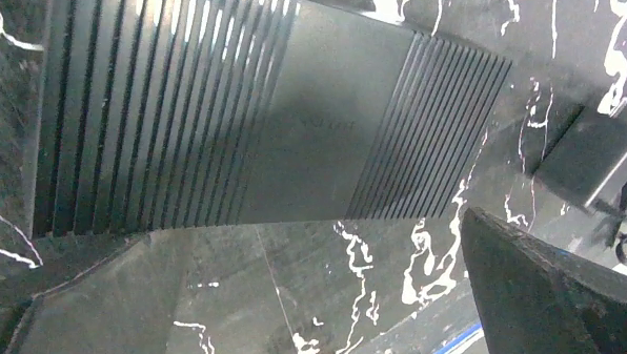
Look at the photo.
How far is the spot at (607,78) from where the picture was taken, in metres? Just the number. 0.242
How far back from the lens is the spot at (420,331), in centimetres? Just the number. 28.2
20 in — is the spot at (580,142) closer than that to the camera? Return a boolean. true
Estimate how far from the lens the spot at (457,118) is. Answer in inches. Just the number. 6.0
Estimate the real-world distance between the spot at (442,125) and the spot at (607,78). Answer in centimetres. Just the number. 15.5
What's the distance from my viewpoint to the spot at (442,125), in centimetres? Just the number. 15.1
